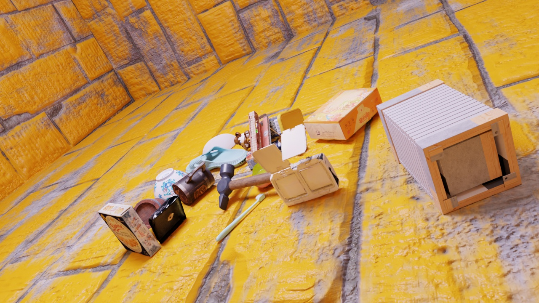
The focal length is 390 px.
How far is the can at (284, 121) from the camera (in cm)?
127.8
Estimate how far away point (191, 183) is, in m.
1.140
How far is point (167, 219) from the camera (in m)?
1.045
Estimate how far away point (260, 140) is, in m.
1.145
